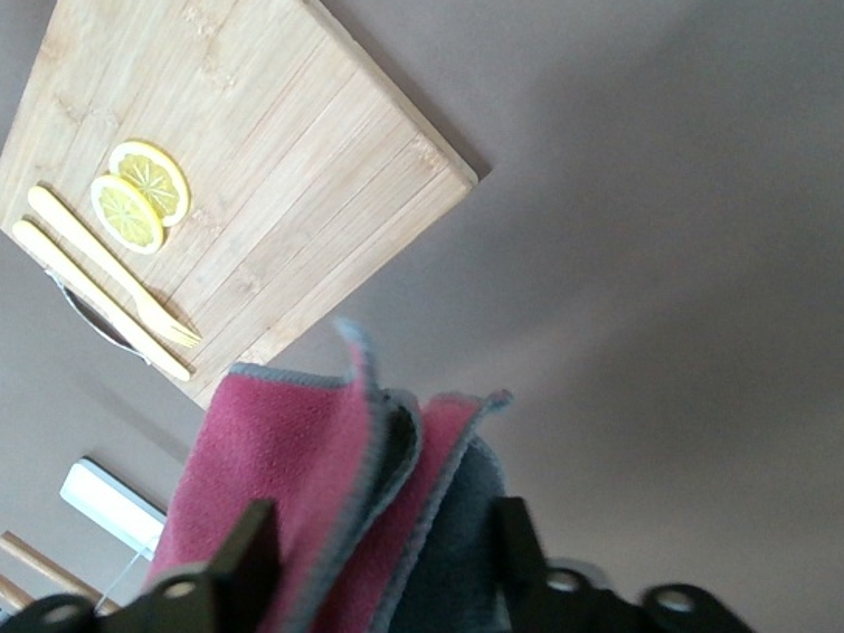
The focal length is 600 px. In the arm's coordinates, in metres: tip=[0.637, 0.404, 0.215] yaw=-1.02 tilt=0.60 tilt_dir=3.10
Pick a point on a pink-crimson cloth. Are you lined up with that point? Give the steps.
Pink-crimson cloth: at (294, 439)
Spot straight below the gripper: (541, 207)
Offset right in the image: about -0.030 m
Offset up in the image: about 0.016 m (as if seen from straight overhead; perspective puts the point's pixel below the landing spot)
Image right, in the arm's axes = (cos(yaw), sin(yaw)) = (cos(-1.02), sin(-1.02)) = (0.523, -0.852)
Image up, in the arm's axes = (-sin(yaw), cos(yaw)) = (0.852, 0.523)
Move = offset right * image right + offset up * image up = -0.030 * (0.523, -0.852) + 0.016 * (0.852, 0.523) = (-0.002, 0.034) m
Goal = tip + move = (0.637, 0.404) + (-0.002, 0.034) = (0.635, 0.438) m
Distance to move = sqrt((-0.002)^2 + 0.034^2) = 0.034 m
Lined up (within 0.02 m)? 0.034 >= 0.02, so no
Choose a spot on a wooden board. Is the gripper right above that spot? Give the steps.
Wooden board: at (186, 44)
Spot straight below the gripper: (541, 207)
Offset right in the image: about -0.198 m
Offset up in the image: about 0.076 m
Image right, in the arm's axes = (cos(yaw), sin(yaw)) = (cos(-1.02), sin(-1.02)) = (0.523, -0.852)
Image up, in the arm's axes = (-sin(yaw), cos(yaw)) = (0.852, 0.523)
Move = offset right * image right + offset up * image up = -0.198 * (0.523, -0.852) + 0.076 * (0.852, 0.523) = (-0.039, 0.208) m
Goal = tip + move = (0.637, 0.404) + (-0.039, 0.208) = (0.598, 0.612) m
Distance to move = sqrt((-0.039)^2 + 0.208^2) = 0.212 m
Lined up (within 0.02 m)? 0.212 >= 0.02, so no
